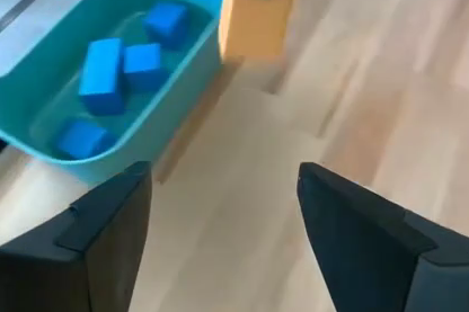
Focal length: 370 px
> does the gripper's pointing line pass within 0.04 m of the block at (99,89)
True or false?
false
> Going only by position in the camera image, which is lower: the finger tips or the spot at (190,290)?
In the camera image, the spot at (190,290) appears lower than the finger tips.
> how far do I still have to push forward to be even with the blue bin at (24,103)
7.6 in forward.
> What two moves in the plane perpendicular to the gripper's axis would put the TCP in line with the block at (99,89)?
In the tool frame, pointing the fingers straight at the block at (99,89) calls for a shift of 3.5 in left and 0.9 in down.
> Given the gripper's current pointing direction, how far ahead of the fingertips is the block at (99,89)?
That'd be 7.1 in.
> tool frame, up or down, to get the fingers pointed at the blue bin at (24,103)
For pointing at the blue bin at (24,103), the required vertical shift in the end effector's frame is down.
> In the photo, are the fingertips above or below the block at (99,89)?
In the photo, the fingertips are below the block at (99,89).
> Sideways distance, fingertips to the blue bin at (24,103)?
Roughly 6.2 in left for the blue bin at (24,103).
